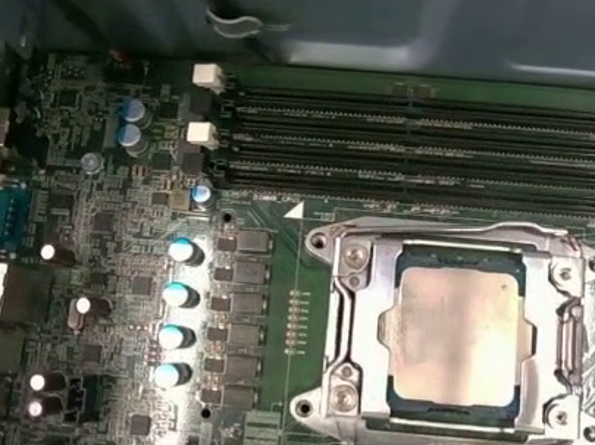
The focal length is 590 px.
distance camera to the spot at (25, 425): 0.19 m
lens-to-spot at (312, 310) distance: 0.19 m
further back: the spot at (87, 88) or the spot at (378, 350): the spot at (87, 88)
